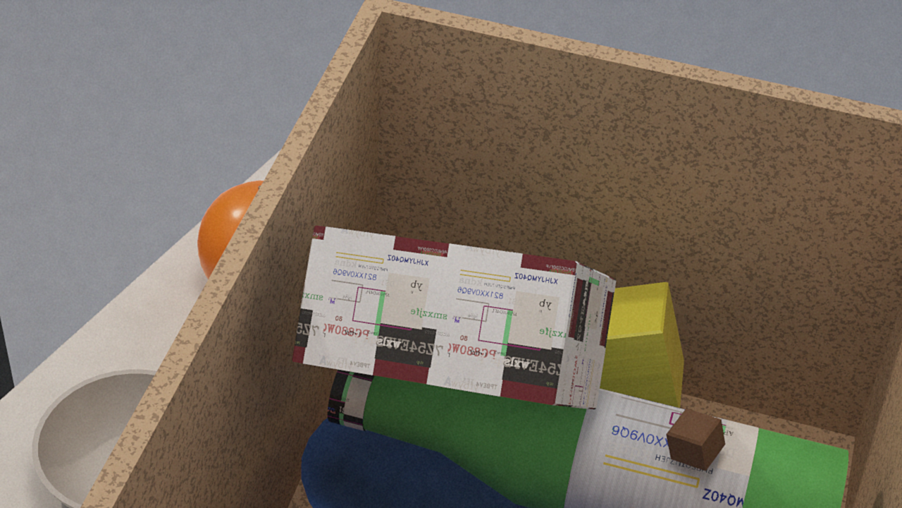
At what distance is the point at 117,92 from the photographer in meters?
2.169

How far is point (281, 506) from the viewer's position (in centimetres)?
84.5

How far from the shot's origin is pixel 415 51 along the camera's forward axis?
0.817m

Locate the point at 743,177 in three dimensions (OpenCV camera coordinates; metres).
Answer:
(0.143, -0.037, 0.813)

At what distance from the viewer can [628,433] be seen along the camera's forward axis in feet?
2.381

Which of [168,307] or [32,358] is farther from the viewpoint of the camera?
[32,358]

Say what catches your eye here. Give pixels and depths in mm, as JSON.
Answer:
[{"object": "bottle", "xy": [590, 449], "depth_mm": 724}, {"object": "cube", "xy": [695, 439], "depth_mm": 699}]

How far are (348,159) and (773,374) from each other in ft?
0.872

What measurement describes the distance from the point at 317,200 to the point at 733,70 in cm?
158.0

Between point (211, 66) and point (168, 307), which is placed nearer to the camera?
point (168, 307)

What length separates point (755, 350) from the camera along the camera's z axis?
0.890m

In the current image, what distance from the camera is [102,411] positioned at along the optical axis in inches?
34.90

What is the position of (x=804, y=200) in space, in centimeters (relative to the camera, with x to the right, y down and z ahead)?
(17.3, -2.6, 81.1)

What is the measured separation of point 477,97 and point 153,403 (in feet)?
0.893

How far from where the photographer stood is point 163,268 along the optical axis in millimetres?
982

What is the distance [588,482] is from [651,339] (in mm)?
101

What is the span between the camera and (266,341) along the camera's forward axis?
0.742 meters

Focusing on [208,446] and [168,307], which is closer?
[208,446]
